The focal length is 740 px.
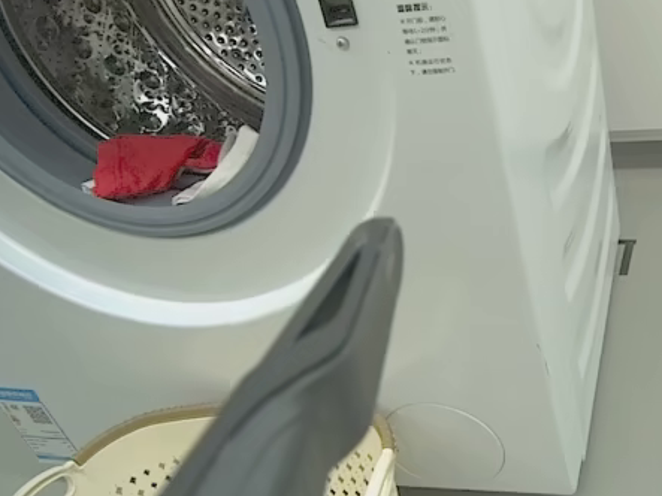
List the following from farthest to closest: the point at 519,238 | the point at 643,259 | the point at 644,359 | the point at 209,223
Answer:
the point at 643,259, the point at 644,359, the point at 209,223, the point at 519,238

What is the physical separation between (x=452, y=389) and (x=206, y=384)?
229 mm

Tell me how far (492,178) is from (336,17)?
14.1 cm

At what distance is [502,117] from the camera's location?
44.9 cm

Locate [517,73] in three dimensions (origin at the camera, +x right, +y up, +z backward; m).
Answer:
(0.121, 0.115, -0.468)

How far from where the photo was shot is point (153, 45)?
76.1 centimetres

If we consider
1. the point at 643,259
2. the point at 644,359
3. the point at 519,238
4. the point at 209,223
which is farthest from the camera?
the point at 643,259

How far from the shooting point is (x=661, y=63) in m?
0.960

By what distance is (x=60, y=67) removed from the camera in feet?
2.306

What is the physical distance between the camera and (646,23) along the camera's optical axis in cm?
93.8

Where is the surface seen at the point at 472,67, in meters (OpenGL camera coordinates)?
(0.084, 0.109, -0.434)

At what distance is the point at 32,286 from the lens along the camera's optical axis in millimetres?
712

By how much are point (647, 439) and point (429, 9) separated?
1.538 feet

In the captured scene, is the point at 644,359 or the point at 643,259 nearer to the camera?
the point at 644,359

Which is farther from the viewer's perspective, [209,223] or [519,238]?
[209,223]

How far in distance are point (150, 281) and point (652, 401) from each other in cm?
48.9

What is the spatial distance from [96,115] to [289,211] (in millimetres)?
231

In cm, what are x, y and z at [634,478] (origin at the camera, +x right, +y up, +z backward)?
(27.2, -21.3, -62.9)

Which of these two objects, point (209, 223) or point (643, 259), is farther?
point (643, 259)

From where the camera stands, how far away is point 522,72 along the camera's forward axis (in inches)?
19.07

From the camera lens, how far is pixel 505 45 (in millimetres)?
445

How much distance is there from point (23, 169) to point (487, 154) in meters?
0.398

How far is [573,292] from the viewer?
2.002 feet
